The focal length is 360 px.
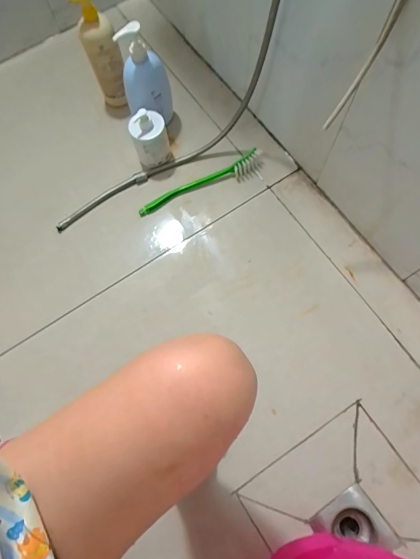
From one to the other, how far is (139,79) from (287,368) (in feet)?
2.300

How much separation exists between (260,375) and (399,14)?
0.638 meters

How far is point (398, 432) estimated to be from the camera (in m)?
0.737

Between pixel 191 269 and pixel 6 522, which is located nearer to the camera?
pixel 6 522

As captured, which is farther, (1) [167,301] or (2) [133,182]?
(2) [133,182]

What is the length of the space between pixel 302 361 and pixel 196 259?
0.329 meters

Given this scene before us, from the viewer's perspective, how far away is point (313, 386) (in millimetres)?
759

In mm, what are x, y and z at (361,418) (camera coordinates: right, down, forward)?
(310, 285, 737)

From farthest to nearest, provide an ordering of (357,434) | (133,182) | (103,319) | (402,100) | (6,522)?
(133,182)
(103,319)
(357,434)
(402,100)
(6,522)

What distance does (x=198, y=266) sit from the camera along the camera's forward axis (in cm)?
84.6

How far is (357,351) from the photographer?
773 millimetres

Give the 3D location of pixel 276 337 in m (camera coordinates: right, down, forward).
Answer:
(0.144, 0.124, 0.776)

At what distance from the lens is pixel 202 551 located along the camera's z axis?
652mm

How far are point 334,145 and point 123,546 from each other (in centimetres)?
75.9

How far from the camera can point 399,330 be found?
77.9cm

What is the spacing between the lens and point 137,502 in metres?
0.303

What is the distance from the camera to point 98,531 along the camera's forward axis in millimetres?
299

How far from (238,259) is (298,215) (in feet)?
0.621

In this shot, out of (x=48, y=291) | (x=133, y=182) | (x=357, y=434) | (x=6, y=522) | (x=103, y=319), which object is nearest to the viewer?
(x=6, y=522)

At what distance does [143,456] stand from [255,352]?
506 mm

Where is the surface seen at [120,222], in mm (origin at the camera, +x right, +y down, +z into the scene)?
(-225, -144, 910)

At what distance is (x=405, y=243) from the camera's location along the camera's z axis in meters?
0.737

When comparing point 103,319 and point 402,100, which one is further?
point 103,319
